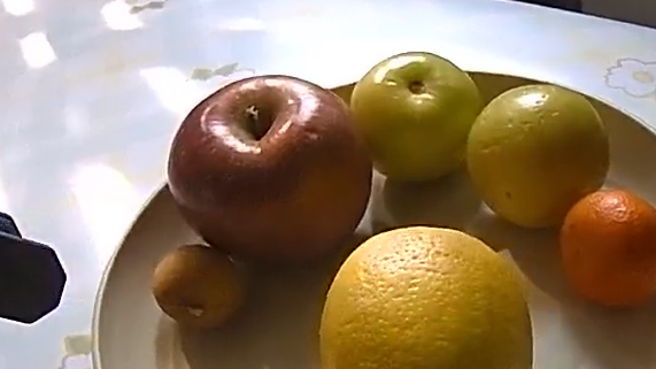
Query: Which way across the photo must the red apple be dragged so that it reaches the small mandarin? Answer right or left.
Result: right
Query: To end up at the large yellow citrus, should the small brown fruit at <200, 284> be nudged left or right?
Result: right
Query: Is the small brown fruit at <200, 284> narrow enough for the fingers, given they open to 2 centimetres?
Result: No
